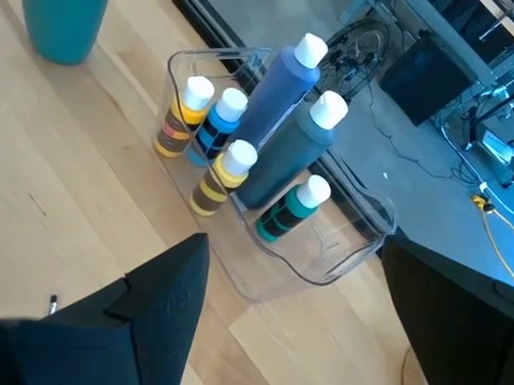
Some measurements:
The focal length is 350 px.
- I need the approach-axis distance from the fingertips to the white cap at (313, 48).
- around 27.4 centimeters
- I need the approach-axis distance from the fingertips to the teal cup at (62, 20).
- around 27.5 centimeters
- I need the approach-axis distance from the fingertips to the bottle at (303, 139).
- around 21.9 centimeters
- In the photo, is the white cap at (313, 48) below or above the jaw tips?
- above
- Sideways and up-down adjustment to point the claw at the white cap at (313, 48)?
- right by 3.4 centimeters / up by 6.6 centimeters
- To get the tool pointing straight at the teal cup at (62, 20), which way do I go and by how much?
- left by 21.0 centimeters / up by 9.2 centimeters
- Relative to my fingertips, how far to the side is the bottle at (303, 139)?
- right by 2.2 centimeters
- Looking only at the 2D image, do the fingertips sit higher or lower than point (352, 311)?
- higher
